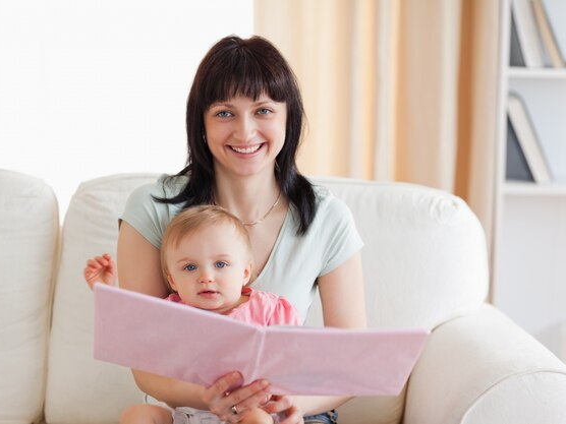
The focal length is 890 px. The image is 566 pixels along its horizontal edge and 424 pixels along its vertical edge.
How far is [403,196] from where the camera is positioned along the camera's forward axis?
218 cm

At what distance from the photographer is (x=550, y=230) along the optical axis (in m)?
3.10

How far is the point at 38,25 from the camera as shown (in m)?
2.96

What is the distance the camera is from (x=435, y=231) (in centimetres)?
214

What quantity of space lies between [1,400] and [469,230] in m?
1.19

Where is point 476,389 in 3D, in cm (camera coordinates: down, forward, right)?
(34, 169, 37)

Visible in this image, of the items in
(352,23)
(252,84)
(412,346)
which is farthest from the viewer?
(352,23)

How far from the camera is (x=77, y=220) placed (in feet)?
7.12

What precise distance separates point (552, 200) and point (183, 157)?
4.17 feet

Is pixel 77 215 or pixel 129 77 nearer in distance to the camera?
pixel 77 215

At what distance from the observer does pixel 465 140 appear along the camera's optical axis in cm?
304

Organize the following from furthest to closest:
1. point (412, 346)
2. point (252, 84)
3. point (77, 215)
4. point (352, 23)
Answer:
point (352, 23)
point (77, 215)
point (252, 84)
point (412, 346)

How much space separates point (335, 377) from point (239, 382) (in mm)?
153

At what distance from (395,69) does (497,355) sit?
146 cm

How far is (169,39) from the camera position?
297 cm

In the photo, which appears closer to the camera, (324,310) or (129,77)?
(324,310)

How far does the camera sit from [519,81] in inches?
120

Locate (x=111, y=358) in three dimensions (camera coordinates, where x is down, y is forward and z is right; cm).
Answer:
(23, 140, -27)

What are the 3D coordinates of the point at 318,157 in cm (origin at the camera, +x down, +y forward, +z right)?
(-18, 301, 12)

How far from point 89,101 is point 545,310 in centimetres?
172

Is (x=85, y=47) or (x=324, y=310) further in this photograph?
(x=85, y=47)

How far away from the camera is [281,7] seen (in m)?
2.94

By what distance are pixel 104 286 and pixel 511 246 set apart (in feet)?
6.87
